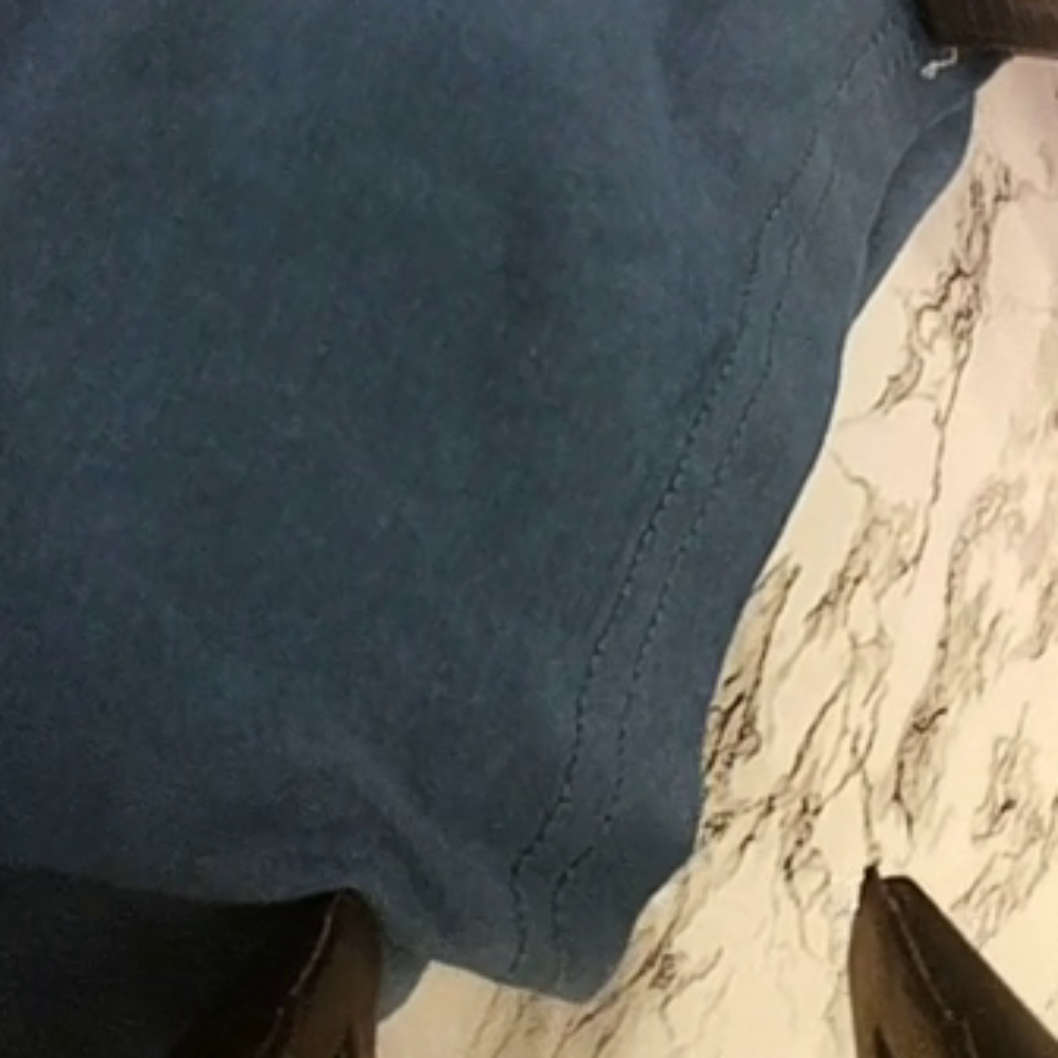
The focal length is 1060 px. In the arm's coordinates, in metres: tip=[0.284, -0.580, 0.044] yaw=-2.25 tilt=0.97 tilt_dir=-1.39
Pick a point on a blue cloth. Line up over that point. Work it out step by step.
Blue cloth: at (266, 133)
Spot straight below the gripper: (458, 892)
Error right in the image ≈ -0.029 m
Error up in the image ≈ 0.082 m
Image right, in the arm's axes = (cos(yaw), sin(yaw)) = (cos(-2.25), sin(-2.25)) = (-0.628, -0.778)
Image up, in the arm's axes = (-sin(yaw), cos(yaw)) = (0.778, -0.628)
Move = error right × image right + error up × image up = -0.029 × (-0.628, -0.778) + 0.082 × (0.778, -0.628) = (0.082, -0.029) m
New position = tip + move = (0.284, -0.580) + (0.082, -0.029) = (0.366, -0.609) m
Length of the move = √(0.082² + (-0.029)²) = 0.087 m
Lined up before moving (within 0.02 m)? 0.087 ≥ 0.02, so no
